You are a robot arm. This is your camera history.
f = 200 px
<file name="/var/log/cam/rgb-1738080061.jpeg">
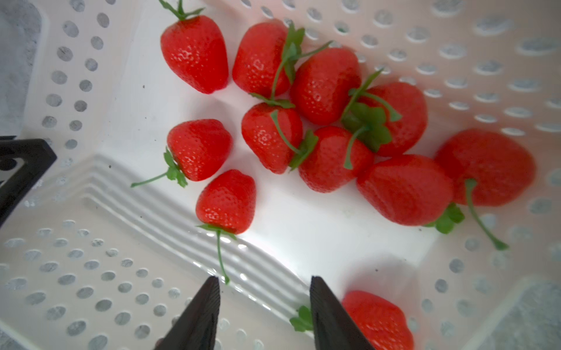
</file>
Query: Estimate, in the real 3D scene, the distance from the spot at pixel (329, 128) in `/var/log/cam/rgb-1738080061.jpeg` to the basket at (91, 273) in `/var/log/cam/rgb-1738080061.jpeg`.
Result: about 20.6 cm
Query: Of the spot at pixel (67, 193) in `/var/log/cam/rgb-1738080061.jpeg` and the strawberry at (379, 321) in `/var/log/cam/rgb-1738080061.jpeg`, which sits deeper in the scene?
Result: the spot at pixel (67, 193) in `/var/log/cam/rgb-1738080061.jpeg`
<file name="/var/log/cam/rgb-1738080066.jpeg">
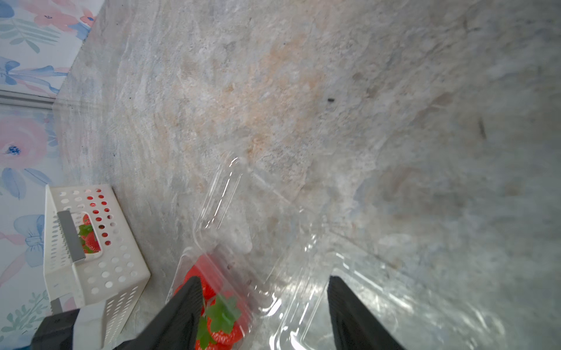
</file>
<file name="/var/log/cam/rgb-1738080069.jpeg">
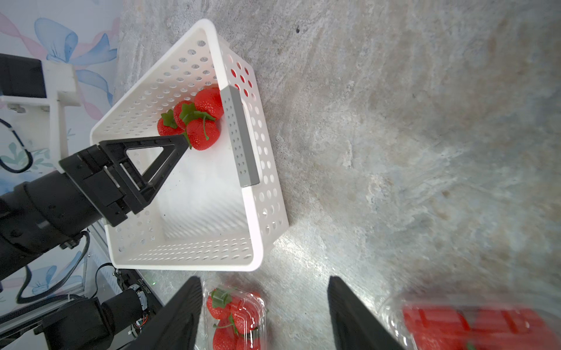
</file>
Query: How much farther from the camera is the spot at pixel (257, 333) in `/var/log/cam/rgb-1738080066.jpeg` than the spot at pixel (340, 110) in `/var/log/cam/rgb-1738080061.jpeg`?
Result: 7.5 cm
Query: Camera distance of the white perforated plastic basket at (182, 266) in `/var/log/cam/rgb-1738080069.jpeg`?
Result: about 21.0 cm
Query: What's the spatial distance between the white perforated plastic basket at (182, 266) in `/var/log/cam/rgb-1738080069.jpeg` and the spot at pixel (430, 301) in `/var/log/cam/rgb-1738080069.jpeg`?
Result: about 23.8 cm
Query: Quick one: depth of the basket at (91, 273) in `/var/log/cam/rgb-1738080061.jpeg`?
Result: about 15.4 cm
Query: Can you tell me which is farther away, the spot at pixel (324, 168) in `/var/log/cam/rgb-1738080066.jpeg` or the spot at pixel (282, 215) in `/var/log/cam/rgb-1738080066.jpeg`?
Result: the spot at pixel (282, 215) in `/var/log/cam/rgb-1738080066.jpeg`
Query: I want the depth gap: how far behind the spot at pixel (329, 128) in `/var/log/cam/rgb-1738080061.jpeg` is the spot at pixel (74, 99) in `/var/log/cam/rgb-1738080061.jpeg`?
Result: about 2.3 cm
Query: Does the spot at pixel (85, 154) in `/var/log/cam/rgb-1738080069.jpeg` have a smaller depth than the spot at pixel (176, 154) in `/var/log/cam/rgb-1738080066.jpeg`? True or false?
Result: true
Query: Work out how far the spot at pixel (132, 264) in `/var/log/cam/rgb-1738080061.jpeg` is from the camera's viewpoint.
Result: about 17.1 cm
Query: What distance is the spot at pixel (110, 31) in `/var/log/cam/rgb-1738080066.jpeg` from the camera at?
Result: about 32.1 cm
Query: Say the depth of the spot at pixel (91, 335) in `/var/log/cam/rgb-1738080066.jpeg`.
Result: about 17.9 cm
